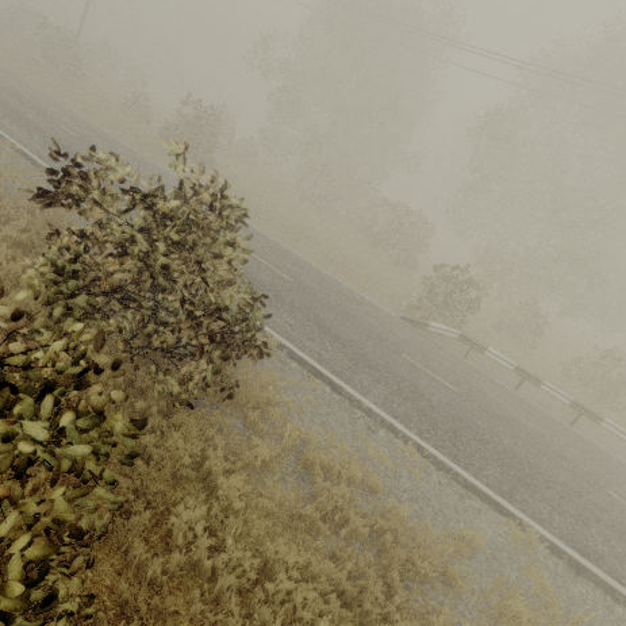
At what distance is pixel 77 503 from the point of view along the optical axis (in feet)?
9.51

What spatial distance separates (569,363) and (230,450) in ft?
57.7

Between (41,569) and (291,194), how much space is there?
1176 inches

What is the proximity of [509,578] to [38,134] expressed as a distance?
18.8 metres

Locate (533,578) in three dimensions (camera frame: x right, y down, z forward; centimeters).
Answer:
(355, 430, 755)

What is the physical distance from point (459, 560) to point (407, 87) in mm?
31059

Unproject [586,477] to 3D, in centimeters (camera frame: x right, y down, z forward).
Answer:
(674, 407, 1151)

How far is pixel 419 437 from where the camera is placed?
31.1ft

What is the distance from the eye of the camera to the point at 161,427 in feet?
20.7

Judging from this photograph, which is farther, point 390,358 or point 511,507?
point 390,358

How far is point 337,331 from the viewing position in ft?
39.8

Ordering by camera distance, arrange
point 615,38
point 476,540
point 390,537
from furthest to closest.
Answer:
point 615,38 > point 476,540 > point 390,537

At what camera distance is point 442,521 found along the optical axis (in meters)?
7.72

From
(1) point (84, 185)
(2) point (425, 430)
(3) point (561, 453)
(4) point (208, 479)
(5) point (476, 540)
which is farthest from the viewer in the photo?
(3) point (561, 453)

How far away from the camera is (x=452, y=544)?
6885 mm

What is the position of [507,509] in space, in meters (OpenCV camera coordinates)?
(3.69, 3.74, 8.79)

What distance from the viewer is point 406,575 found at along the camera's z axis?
19.9ft

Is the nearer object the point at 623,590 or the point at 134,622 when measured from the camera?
the point at 134,622

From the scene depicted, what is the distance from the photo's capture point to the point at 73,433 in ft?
6.76

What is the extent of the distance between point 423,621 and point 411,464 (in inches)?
121

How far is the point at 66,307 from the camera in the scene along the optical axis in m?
5.15

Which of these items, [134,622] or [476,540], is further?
[476,540]

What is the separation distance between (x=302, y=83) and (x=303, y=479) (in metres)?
30.6
